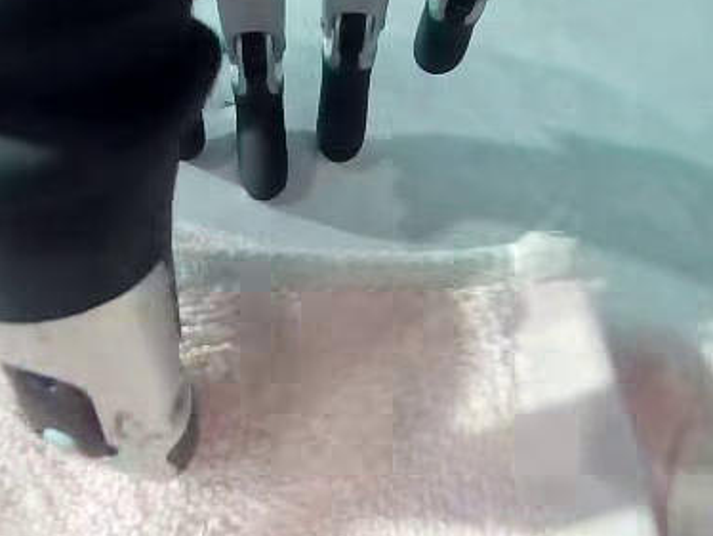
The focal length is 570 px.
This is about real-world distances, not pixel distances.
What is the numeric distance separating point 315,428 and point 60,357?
5.6cm

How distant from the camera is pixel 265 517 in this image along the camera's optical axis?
107mm

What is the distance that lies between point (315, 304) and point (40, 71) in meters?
0.081

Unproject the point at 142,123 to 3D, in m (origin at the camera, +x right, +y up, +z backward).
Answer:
(-0.024, 0.016, -0.060)

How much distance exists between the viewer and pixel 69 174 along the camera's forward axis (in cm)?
5.8

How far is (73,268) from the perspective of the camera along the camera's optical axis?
0.221ft

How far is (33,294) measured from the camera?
0.220 ft

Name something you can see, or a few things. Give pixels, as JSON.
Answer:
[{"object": "towel", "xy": [328, 508]}]

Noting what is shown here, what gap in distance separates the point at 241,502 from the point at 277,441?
0.041 feet

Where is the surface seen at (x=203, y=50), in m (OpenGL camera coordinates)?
(-0.018, 0.025, -0.064)

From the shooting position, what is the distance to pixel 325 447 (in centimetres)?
11.5

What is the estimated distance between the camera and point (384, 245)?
0.492 ft

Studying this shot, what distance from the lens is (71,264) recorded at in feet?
0.219

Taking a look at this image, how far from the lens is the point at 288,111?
14.1cm
